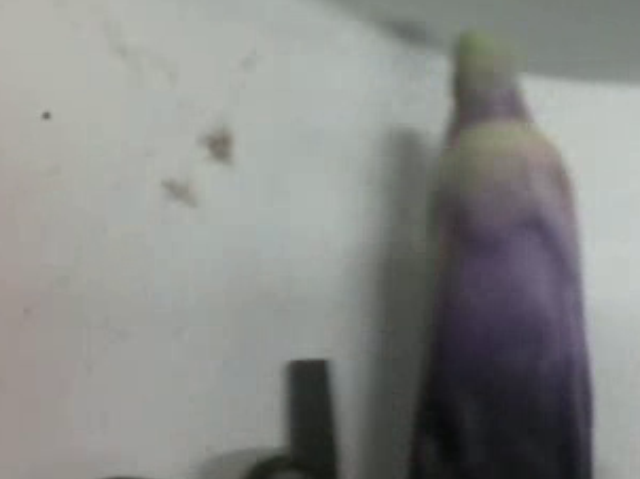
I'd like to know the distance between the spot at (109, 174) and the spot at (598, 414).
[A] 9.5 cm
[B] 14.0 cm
[A]
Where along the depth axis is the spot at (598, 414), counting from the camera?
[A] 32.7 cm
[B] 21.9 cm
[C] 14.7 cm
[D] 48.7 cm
[B]
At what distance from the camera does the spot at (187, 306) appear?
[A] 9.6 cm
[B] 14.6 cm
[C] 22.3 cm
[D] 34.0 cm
[C]
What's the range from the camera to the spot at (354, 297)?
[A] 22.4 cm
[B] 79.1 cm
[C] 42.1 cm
[A]
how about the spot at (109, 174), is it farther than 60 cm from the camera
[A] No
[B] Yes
[A]
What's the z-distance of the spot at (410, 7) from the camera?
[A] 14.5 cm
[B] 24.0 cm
[B]
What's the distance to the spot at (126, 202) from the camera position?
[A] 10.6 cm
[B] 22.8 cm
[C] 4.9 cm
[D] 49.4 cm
[B]
